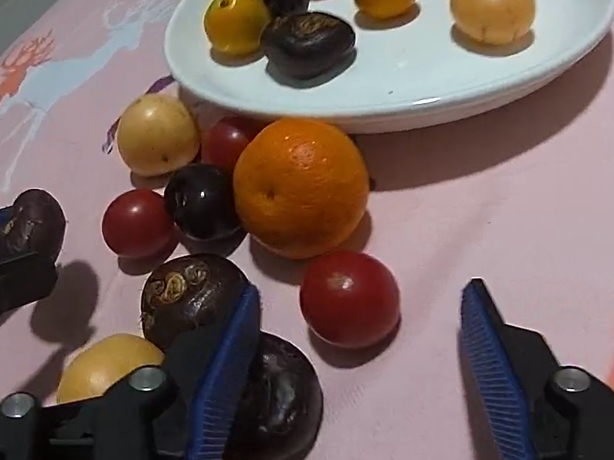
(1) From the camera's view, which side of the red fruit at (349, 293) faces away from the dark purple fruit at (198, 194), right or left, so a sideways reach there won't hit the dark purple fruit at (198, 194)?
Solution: right
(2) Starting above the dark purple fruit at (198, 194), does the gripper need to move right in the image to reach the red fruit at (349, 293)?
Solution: yes
